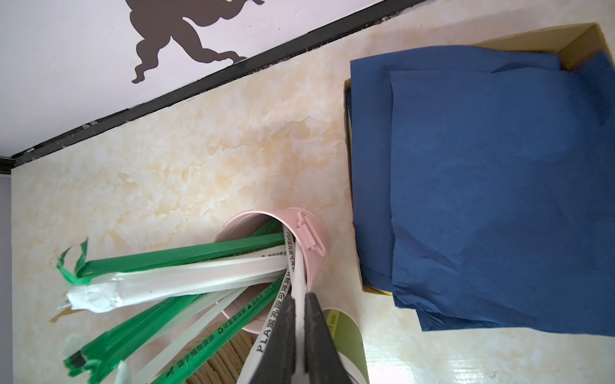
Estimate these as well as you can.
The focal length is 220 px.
Relative to the camera, point column 515, row 214 sits at a depth of 18 cm.
Seen from the camera, point column 63, row 218 lies at a depth of 43 cm.
Going straight from point column 530, row 204 to point column 487, row 164 covers 4 cm.
